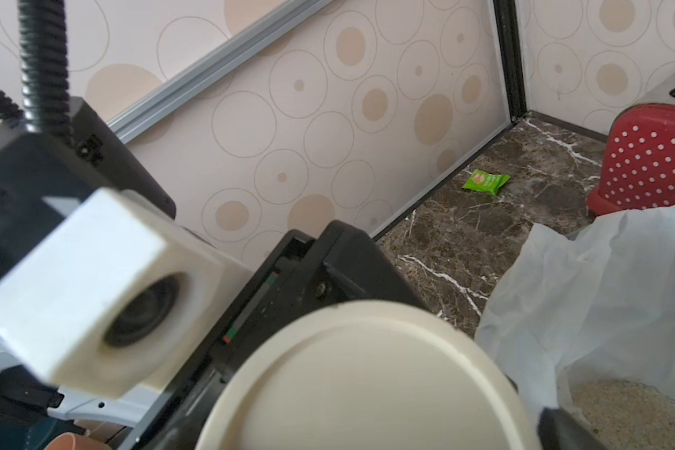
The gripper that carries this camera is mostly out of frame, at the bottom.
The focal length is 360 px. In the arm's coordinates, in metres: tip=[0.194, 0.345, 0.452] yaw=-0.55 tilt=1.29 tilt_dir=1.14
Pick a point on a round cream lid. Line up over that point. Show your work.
Round cream lid: at (368, 441)
Going straight down, the gripper lands at: (374, 431)
Offset right in the picture: about 0.005 m
Offset up in the picture: about -0.006 m
Picture right, in the arm's axes = (cos(yaw), sin(yaw)) = (cos(-0.55), sin(-0.55)) = (0.853, -0.523)
Picture up, in the arm's axes = (-sin(yaw), cos(yaw)) = (0.523, 0.853)
Move = offset right * picture right + offset up * picture up = 0.005 * (0.853, -0.523) + (-0.006) * (0.523, 0.853) = (0.001, -0.008) m
New position = tip + move = (0.194, 0.345) + (0.001, -0.008) = (0.195, 0.337) m
Distance to move = sqrt(0.001^2 + (-0.008)^2) = 0.008 m
Lined up before the move (within 0.02 m)? 0.008 < 0.02, so yes
